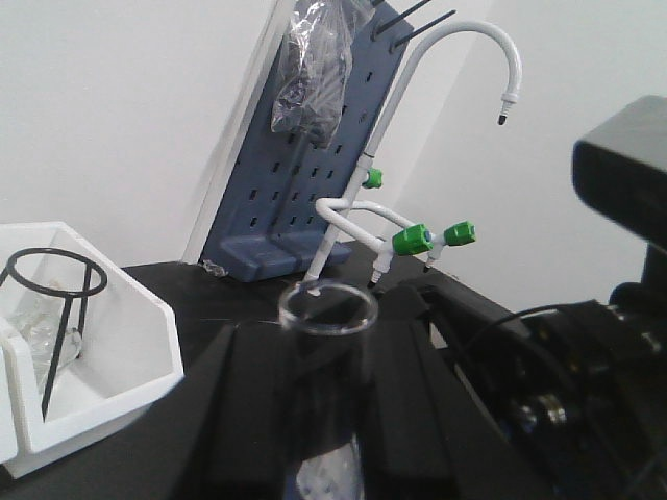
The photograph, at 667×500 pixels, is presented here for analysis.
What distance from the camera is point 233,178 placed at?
842mm

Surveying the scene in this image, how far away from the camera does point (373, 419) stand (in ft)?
0.272

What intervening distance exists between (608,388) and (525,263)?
120.8 centimetres

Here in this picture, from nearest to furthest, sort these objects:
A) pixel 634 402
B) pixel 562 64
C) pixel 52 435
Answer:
pixel 634 402
pixel 52 435
pixel 562 64

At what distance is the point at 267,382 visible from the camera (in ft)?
0.300

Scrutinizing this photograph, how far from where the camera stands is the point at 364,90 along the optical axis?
1015mm

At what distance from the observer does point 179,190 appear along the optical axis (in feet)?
2.685

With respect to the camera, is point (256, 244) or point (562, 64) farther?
point (562, 64)

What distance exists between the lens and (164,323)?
0.492 meters

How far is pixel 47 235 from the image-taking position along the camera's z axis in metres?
0.555

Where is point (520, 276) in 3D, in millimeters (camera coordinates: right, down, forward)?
(501, 121, 1299)

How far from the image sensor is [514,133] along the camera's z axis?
1.281 meters

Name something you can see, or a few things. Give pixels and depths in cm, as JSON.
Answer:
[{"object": "tube", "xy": [328, 355], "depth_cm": 8.6}]

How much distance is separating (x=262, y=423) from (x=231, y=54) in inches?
29.05

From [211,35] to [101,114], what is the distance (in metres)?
0.185

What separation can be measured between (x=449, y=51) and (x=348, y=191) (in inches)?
22.83

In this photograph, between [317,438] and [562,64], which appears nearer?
[317,438]

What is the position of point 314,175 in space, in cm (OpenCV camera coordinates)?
(-1.3, -10.5, 102.3)
